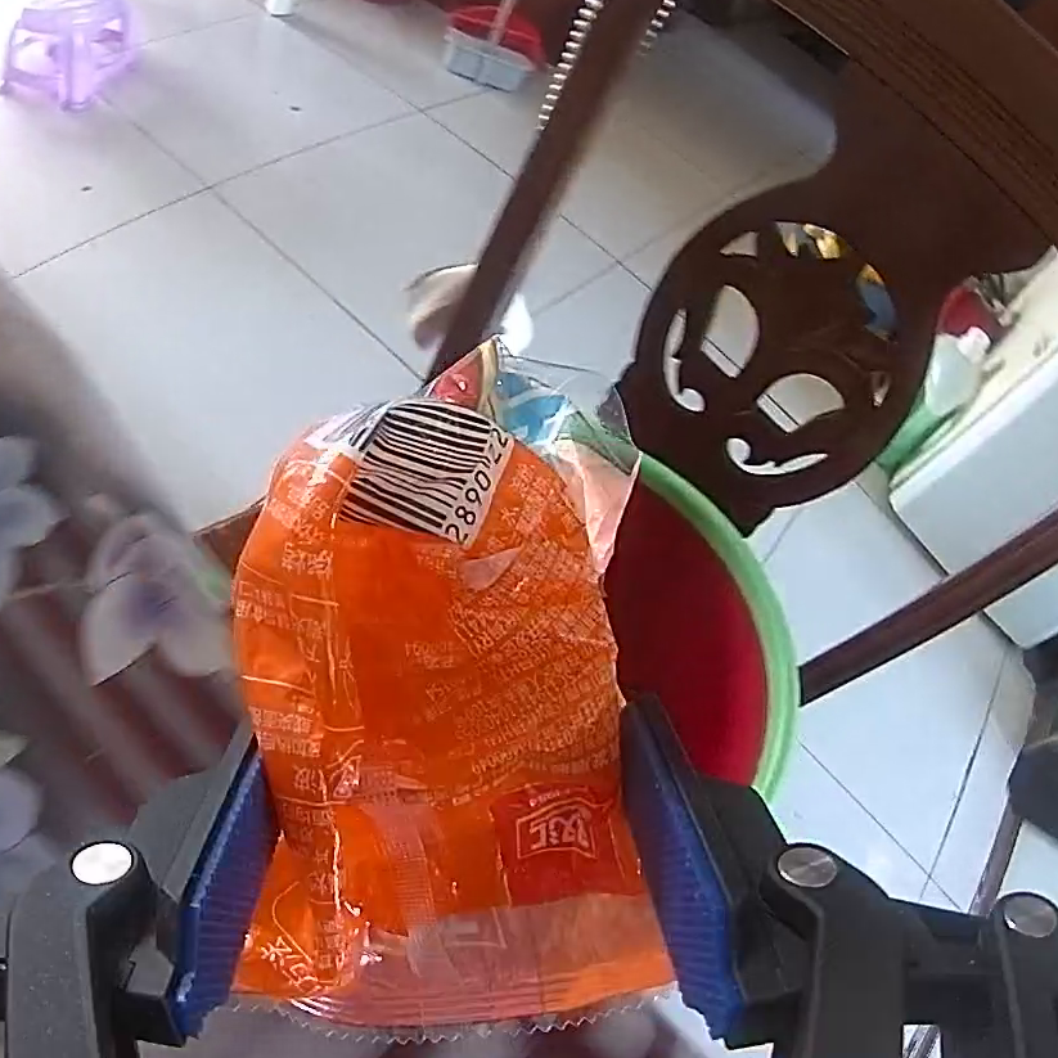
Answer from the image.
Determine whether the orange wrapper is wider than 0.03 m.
yep
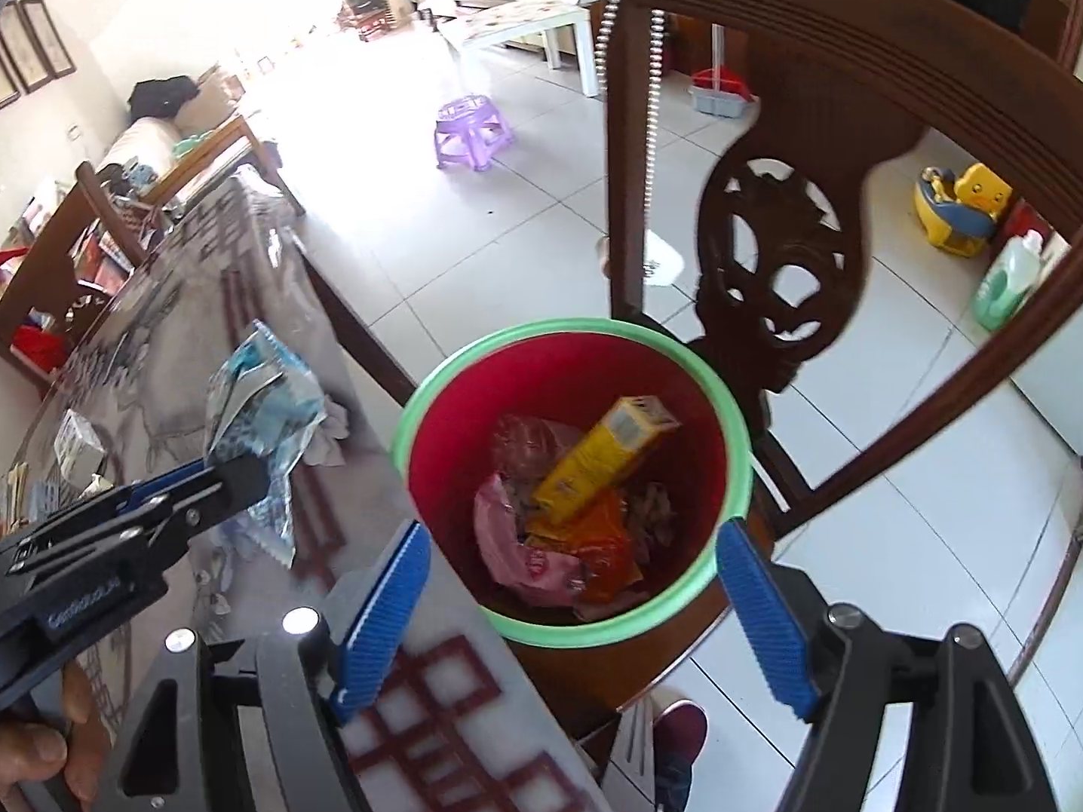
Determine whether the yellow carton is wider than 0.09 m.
nope
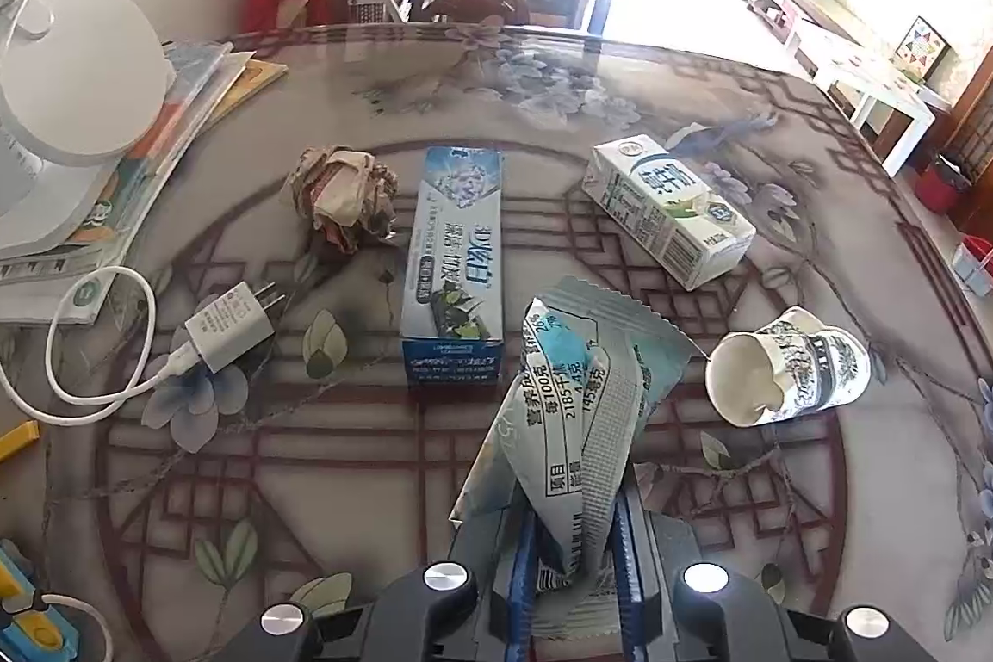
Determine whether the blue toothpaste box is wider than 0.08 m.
nope
